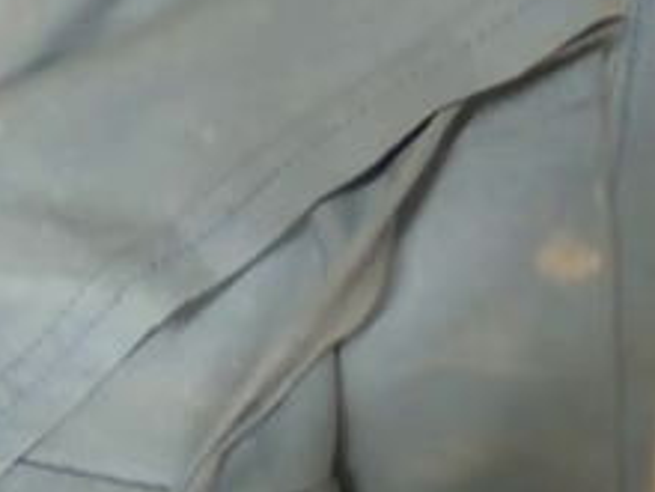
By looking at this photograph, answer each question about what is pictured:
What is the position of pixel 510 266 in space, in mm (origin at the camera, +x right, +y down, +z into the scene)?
(33, 4, 179)

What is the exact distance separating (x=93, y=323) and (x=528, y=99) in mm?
93

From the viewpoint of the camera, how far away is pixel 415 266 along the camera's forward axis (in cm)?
18.1

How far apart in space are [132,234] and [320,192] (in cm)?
3.8

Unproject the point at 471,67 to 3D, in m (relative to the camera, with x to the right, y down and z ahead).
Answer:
(0.024, -0.030, 0.166)

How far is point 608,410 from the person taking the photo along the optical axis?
0.18 m

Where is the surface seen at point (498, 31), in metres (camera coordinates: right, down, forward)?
(0.029, -0.036, 0.166)

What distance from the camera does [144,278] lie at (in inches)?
7.17

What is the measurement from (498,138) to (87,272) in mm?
81

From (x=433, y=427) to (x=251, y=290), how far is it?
1.67 inches

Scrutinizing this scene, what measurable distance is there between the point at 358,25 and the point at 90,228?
0.06m

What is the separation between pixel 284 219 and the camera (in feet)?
0.57

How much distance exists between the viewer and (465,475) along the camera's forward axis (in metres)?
0.18

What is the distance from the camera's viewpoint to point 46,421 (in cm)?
19.0

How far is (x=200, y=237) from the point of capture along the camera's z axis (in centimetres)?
18.0

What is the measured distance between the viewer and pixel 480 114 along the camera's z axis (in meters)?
0.18

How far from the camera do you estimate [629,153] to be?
0.18 meters
